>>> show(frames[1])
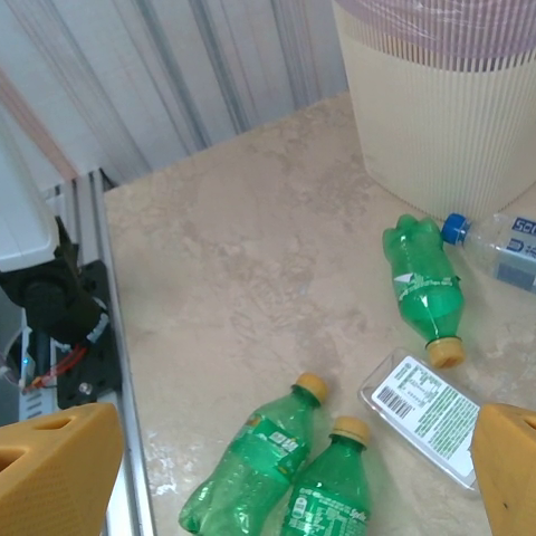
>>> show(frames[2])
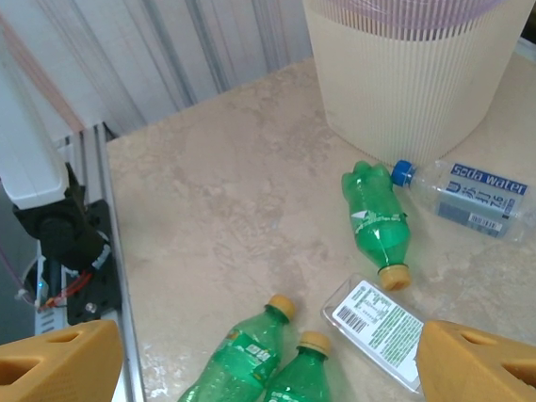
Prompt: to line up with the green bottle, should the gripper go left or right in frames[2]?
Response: right

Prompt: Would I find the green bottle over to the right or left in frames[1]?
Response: right

